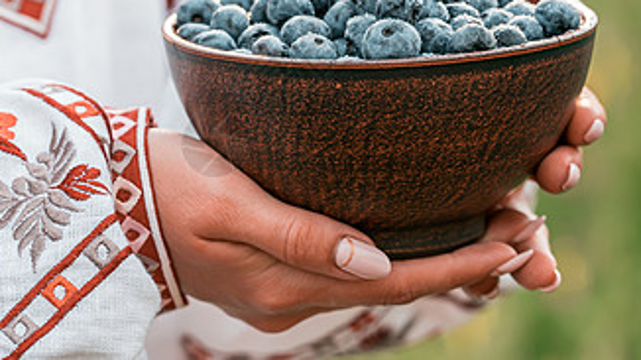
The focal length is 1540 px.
<question>The bowl rim at [396, 63] from the pile of blueberry at [372, 8], distance in cm? Answer in JSON.</question>
<answer>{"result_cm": 3.7}</answer>
<question>Along the viewing direction, how far away is the pile of blueberry at [372, 8] in cm? Answer in JSON.</question>
<answer>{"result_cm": 54.7}</answer>
<question>The length of the bowl rim at [396, 63] is what in cm? Answer in JSON.</question>
<answer>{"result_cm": 15.1}</answer>
